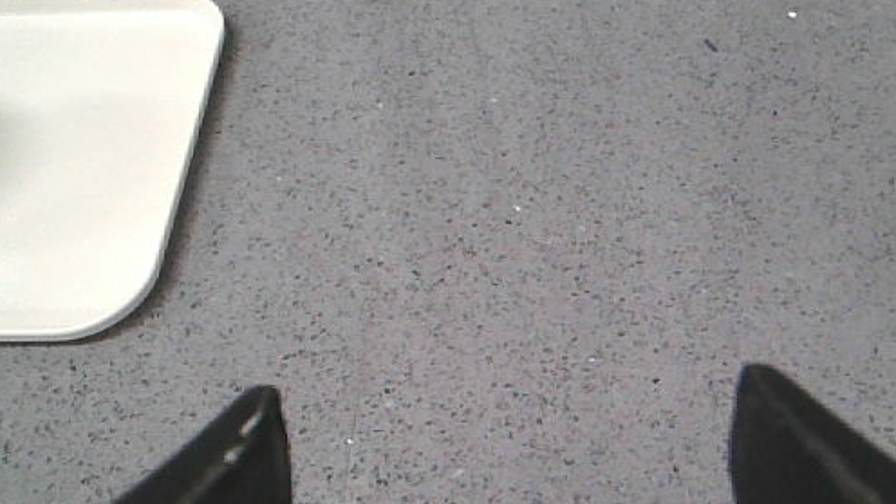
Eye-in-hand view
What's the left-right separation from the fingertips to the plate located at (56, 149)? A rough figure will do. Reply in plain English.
Measured left/right from the fingertips, the plate located at (56, 149) sits 23 centimetres to the left.
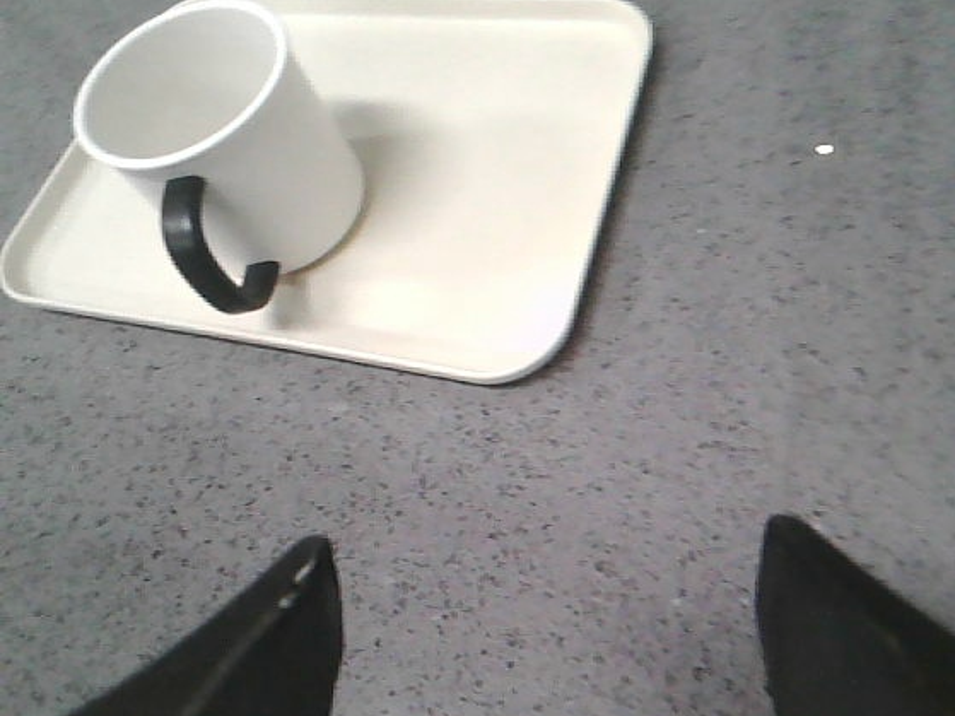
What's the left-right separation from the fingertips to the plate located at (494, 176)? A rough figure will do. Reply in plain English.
Measured left/right from the fingertips, the plate located at (494, 176) sits 3 centimetres to the left.
